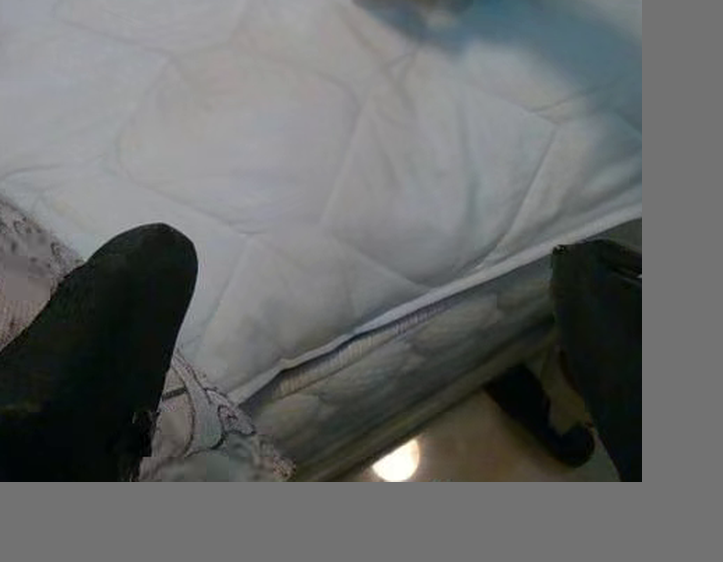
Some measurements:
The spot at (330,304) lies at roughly 12.4 inches from the camera.
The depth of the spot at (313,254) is 12.2 inches.
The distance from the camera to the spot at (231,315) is 11.8 inches.
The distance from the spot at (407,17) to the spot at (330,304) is 7.0 inches.
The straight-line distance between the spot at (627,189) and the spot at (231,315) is 9.8 inches.
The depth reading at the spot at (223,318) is 11.8 inches.
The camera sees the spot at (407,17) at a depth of 13.4 inches.
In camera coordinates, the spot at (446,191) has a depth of 12.7 inches.
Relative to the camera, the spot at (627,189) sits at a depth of 13.6 inches.
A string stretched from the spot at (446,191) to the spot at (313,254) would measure 3.3 inches.
